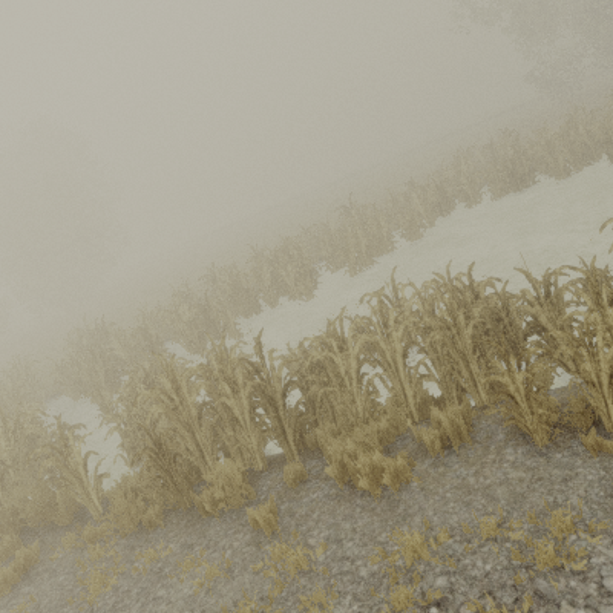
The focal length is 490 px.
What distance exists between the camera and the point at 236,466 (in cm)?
629

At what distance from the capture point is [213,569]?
5.39m

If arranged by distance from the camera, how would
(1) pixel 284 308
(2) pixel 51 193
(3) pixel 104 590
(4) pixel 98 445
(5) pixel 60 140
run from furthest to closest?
(5) pixel 60 140 → (2) pixel 51 193 → (1) pixel 284 308 → (4) pixel 98 445 → (3) pixel 104 590

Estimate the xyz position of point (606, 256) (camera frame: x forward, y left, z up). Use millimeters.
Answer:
(10874, -6452, 1125)

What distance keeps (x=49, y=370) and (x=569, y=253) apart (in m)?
18.7

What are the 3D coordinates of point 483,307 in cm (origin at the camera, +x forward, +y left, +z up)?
(724, -254, 2)

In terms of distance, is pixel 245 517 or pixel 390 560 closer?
pixel 390 560

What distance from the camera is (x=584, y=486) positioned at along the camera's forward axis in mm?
4630

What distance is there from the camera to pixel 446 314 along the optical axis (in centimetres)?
674

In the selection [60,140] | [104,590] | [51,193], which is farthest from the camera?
[60,140]

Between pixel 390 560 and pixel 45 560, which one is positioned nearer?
pixel 390 560

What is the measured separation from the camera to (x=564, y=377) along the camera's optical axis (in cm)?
701

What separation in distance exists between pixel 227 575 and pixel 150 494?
8.09 ft

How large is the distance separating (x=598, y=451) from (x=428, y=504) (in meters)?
1.70

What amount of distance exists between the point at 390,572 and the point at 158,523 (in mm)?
3521

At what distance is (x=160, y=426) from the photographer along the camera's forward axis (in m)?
8.94

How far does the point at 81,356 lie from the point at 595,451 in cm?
1423

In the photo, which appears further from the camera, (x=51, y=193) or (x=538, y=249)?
(x=51, y=193)

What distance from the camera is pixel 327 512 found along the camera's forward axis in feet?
18.6

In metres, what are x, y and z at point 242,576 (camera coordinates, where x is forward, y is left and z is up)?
(5.27, 0.68, -2.77)

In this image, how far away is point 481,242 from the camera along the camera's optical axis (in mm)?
15463
